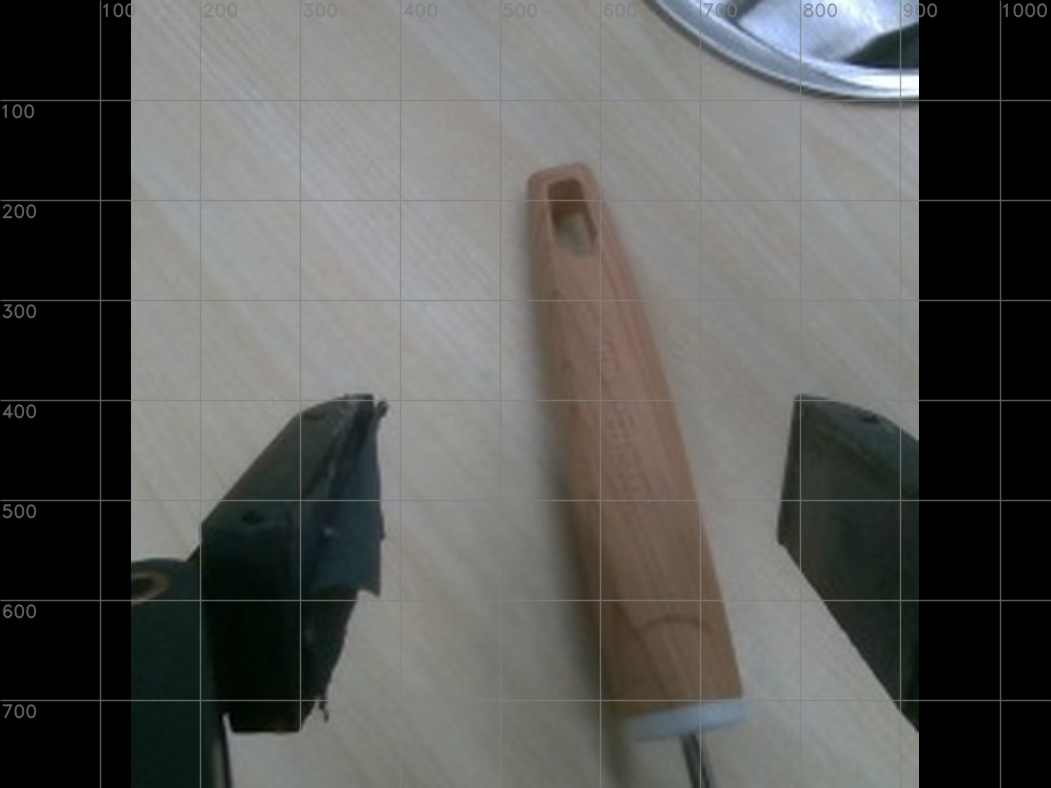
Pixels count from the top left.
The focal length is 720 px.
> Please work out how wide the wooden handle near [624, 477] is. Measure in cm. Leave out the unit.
2.4
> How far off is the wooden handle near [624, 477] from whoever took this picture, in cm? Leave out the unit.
13.5
